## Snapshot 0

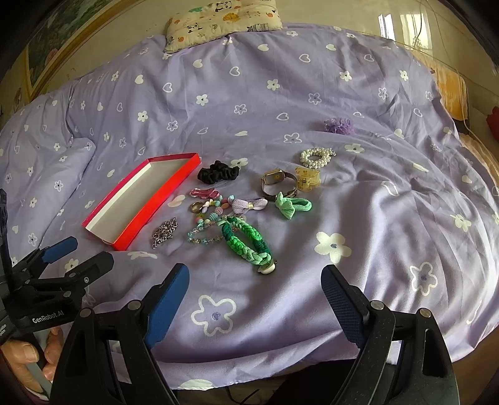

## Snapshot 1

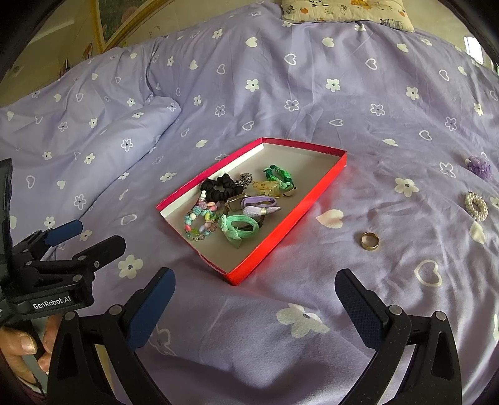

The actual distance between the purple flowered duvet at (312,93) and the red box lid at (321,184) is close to 13.9 inches.
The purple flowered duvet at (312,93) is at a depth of 17.3 inches.
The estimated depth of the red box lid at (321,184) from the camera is 10.0 inches.
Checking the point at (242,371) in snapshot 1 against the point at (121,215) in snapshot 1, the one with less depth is the point at (242,371) in snapshot 1.
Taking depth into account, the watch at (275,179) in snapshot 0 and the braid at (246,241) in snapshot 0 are 5.3 inches apart.
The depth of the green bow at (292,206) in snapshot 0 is 9.4 inches.
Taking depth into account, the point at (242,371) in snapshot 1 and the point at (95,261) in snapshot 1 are 5.2 inches apart.
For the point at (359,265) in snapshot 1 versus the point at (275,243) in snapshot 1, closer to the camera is the point at (359,265) in snapshot 1.
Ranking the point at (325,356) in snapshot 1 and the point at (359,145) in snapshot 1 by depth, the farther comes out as the point at (359,145) in snapshot 1.
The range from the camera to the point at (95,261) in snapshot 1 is 4.0 inches.
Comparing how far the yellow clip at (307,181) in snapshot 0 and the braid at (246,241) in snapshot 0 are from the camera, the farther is the yellow clip.
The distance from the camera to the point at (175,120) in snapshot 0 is 22.8 inches.
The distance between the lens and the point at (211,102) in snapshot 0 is 22.1 inches.
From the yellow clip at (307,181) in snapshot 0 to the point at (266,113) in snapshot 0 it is 14.2 inches.
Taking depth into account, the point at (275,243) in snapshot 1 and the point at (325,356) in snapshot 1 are 5.3 inches apart.
